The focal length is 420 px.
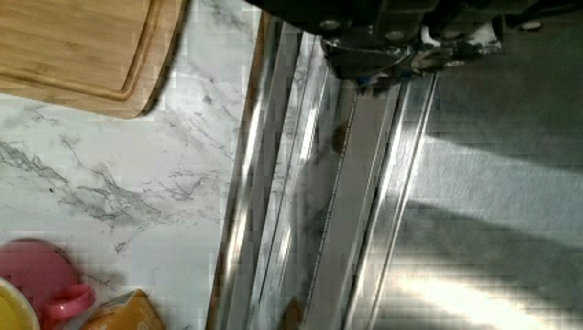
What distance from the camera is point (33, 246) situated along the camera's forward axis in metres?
0.40

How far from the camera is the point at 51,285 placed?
14.64 inches

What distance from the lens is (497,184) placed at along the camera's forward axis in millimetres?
191

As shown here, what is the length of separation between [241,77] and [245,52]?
0.02 metres

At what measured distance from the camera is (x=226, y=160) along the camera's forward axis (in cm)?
40.1

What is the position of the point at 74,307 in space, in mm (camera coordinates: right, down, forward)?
(-188, 124, 358)

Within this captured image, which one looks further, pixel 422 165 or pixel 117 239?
pixel 117 239

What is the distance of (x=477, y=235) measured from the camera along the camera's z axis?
0.633 ft

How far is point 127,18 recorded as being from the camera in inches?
14.07

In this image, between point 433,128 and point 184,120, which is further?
point 184,120

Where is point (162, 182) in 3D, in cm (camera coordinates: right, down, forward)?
(-12.8, 2.0, 40.3)

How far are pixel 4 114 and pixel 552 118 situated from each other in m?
0.43

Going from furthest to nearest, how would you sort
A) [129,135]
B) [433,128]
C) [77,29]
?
[129,135] → [77,29] → [433,128]

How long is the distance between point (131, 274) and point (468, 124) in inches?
14.07

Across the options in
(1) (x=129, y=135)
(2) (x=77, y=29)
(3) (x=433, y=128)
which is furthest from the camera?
(1) (x=129, y=135)

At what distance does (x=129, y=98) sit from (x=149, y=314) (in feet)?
0.69

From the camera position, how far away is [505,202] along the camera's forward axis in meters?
0.19

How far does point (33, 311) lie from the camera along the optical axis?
341mm

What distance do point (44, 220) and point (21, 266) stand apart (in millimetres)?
57

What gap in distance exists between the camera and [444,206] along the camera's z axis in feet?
0.63

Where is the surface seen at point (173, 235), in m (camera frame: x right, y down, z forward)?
(-0.120, 0.073, 0.413)

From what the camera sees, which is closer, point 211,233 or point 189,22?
point 189,22

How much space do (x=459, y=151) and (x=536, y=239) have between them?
5.4 cm
